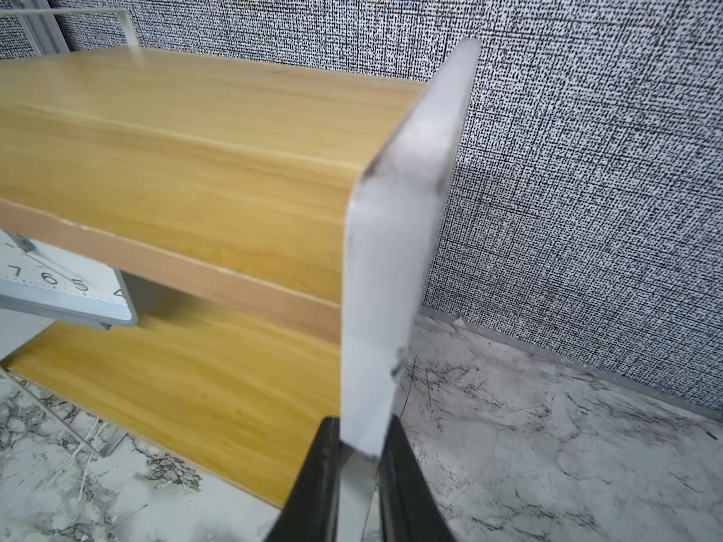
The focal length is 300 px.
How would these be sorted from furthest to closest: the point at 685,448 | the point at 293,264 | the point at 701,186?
the point at 685,448 > the point at 701,186 > the point at 293,264

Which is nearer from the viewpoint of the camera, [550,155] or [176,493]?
[176,493]

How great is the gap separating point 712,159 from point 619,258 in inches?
4.82

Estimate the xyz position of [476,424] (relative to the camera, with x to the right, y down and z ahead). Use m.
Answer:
(0.142, 0.176, 0.380)

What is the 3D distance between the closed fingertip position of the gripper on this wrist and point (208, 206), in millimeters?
81

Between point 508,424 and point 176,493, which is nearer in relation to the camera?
point 176,493

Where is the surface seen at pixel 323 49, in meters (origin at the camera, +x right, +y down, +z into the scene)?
(-0.049, -0.269, 0.387)

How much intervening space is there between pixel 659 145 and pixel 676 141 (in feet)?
0.039

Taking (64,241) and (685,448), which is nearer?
(64,241)

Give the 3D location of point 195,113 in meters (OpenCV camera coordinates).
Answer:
(-0.077, -0.068, 0.138)

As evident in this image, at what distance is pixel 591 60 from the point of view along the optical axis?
11.48 inches

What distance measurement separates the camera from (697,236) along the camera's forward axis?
0.334 meters

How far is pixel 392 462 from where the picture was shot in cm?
7.4

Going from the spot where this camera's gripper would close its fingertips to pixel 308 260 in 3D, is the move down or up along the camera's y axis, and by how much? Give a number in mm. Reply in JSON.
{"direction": "up", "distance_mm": 51}

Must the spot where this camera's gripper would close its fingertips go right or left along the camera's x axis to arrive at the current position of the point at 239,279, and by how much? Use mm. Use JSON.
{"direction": "left", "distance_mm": 30}

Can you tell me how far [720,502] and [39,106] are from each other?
64.1 centimetres

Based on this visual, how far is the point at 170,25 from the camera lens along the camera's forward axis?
0.461 m

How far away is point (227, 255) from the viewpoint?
7.7 cm

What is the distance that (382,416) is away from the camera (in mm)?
67

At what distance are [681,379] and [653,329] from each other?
0.087 metres

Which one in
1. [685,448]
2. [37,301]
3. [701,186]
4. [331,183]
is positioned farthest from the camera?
[685,448]

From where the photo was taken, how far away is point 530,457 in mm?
356

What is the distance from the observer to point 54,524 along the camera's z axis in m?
0.296

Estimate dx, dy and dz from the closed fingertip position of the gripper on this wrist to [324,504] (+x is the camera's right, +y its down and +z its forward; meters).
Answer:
(-0.008, -0.003, -0.033)

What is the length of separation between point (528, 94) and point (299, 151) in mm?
327

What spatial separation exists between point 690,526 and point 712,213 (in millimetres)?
299

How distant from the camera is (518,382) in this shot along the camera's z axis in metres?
0.421
